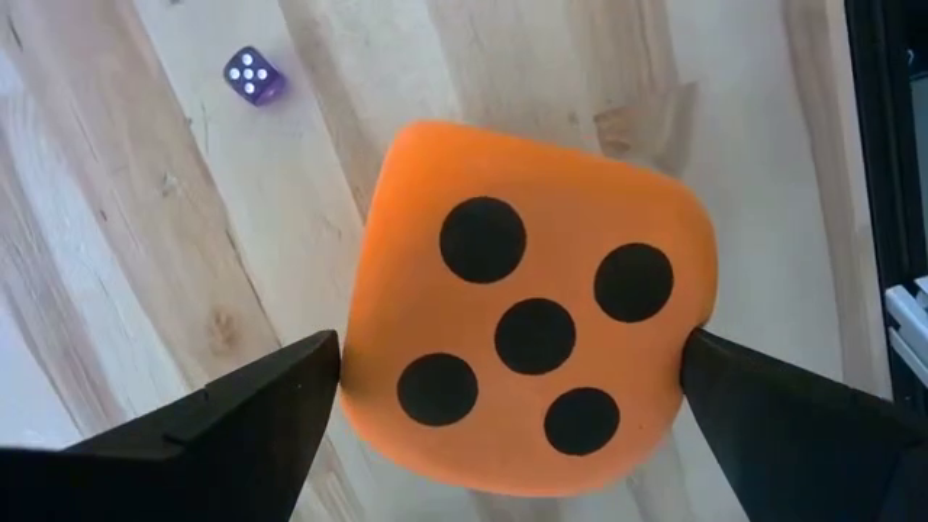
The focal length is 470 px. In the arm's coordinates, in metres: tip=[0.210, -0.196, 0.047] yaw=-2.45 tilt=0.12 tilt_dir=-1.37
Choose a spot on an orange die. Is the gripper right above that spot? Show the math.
Orange die: pixel (532, 299)
Spot straight below the gripper: (511, 346)
Error right in the image ≈ 0.002 m
Error up in the image ≈ 0.017 m
Image right, in the arm's axes = (cos(yaw), sin(yaw)) = (cos(-2.45), sin(-2.45)) = (-0.770, -0.638)
Image up, in the arm's axes = (-sin(yaw), cos(yaw)) = (0.638, -0.770)
Move = error right * image right + error up * image up = 0.002 * (-0.770, -0.638) + 0.017 * (0.638, -0.770) = (0.009, -0.014) m
Target = tip + move = (0.210, -0.196) + (0.009, -0.014) = (0.219, -0.210) m
Length of the move = sqrt(0.009^2 + (-0.014)^2) = 0.017 m
Lined up (within 0.02 m)? 0.017 < 0.02, so yes
